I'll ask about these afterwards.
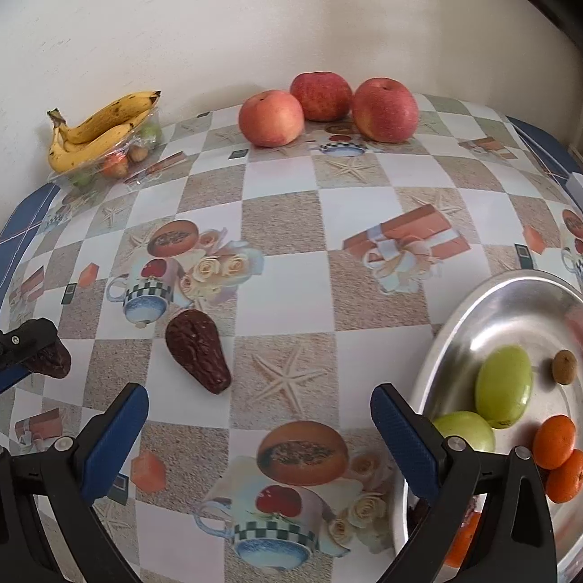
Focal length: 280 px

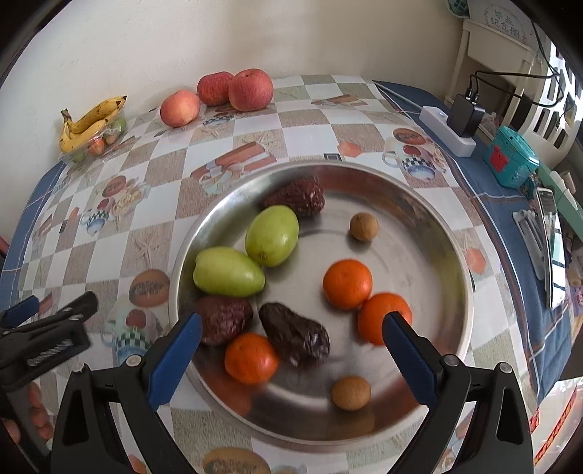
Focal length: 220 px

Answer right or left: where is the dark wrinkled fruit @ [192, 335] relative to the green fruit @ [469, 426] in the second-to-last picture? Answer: Left
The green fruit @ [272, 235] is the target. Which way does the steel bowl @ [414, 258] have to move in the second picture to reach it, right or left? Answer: Left
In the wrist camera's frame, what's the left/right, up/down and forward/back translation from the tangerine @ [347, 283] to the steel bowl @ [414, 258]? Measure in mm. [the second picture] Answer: Right by 71 mm; up by 14 mm; forward by 34 mm
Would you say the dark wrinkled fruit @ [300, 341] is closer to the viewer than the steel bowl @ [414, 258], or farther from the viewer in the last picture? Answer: Closer
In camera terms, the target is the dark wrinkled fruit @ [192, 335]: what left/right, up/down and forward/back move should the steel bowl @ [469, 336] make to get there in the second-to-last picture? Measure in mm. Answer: Left by 162 mm; up by 2 mm; forward by 28 mm
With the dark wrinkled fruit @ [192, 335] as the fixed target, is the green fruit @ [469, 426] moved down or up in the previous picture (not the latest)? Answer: Up
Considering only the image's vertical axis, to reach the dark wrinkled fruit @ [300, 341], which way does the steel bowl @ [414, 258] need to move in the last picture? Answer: Down
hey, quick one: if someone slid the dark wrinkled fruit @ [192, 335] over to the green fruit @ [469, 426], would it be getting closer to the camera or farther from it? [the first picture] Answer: Closer
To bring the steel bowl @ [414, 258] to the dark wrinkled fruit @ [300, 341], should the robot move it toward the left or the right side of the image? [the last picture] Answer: Left
